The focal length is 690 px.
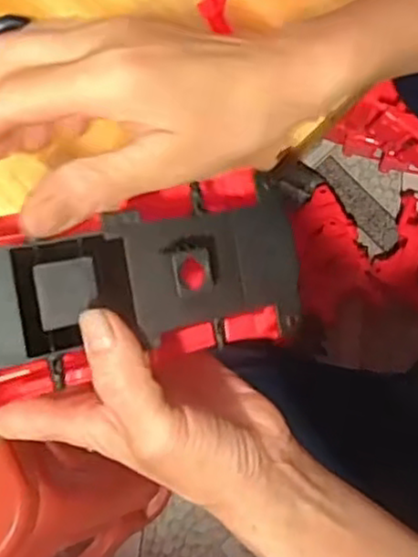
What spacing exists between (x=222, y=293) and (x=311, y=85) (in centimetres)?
9.9

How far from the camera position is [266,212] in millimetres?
315

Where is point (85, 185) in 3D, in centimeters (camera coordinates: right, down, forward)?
(-4.4, -3.5, 26.3)

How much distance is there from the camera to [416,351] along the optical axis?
955mm

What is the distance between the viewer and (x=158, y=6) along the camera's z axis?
18.87 inches

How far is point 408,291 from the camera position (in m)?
0.90

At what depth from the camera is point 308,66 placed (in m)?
0.28

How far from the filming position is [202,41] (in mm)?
273

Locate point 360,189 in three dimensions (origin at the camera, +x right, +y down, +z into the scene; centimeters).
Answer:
(22.4, -13.2, 98.0)

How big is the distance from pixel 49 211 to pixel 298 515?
0.18 meters

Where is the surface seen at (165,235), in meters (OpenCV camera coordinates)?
(-0.017, -0.020, 0.302)

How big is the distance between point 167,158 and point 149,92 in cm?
2.6

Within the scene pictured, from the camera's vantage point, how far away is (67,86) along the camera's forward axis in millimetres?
258

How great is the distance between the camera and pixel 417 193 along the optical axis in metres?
0.98

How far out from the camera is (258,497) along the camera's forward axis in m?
0.32
